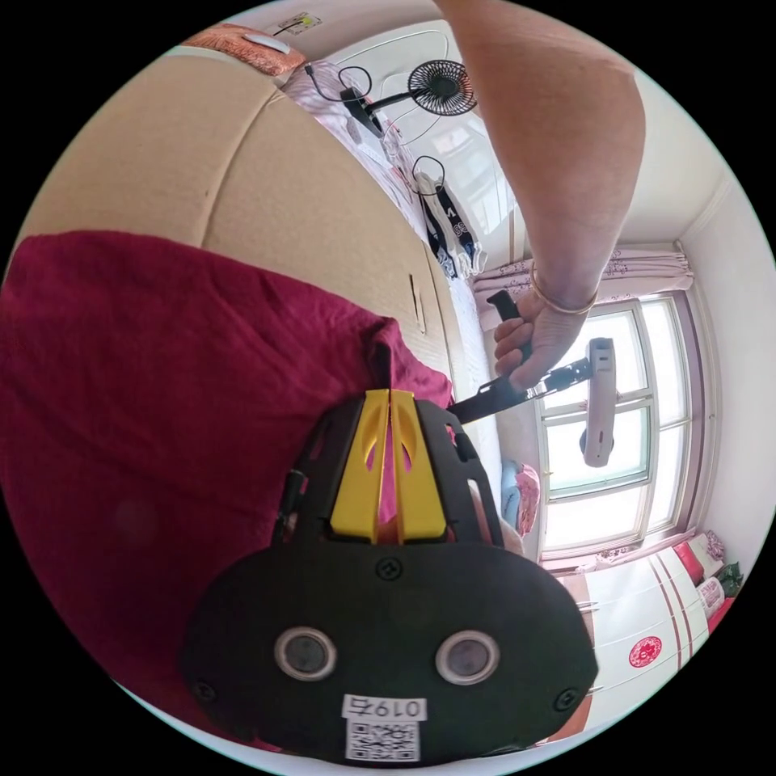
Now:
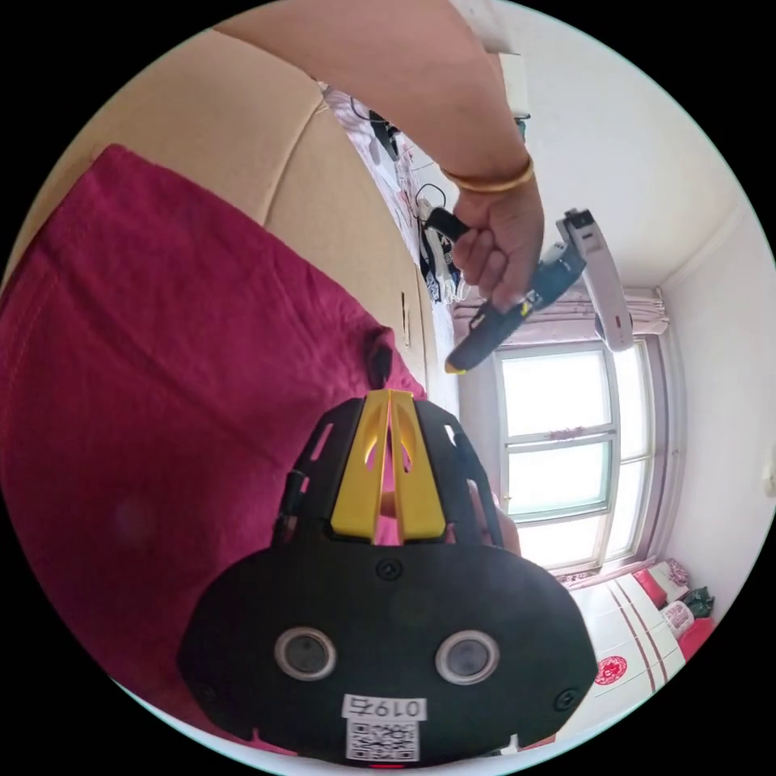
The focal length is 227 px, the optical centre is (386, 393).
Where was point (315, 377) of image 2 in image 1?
[295, 402]
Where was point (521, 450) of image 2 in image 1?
[559, 422]
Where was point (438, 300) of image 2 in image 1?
[454, 276]
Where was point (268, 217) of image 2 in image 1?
[209, 227]
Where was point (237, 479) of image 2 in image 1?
[211, 543]
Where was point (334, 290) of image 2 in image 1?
[307, 295]
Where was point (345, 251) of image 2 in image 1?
[325, 242]
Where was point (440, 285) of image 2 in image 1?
[453, 260]
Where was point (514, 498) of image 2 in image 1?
[555, 473]
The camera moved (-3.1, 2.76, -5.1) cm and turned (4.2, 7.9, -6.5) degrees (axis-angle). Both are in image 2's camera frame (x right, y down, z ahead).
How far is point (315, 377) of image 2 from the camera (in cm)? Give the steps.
Match in image 1: (295, 402)
Lens distortion: small
Corrected for the turn = (295, 402) rotated by (-4.2, -7.9, 6.5) degrees = (254, 407)
Disparity in x = 254 − 315 = -61 px
Pixels from centre = 254 − 386 = -132 px
Depth = (focal length × move right − pixels from centre × move ahead) ÷ disparity = (227 × (-3.1) − (-132) × (-5.1)) ÷ (-61) = (-703.7 − 673.2) ÷ (-61) = -1376.9 ÷ (-61) = 22.6 cm
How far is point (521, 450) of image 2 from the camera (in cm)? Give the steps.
Match in image 1: (559, 422)
Lens distortion: too large to triangulate
Depth ≈ 307.1 cm
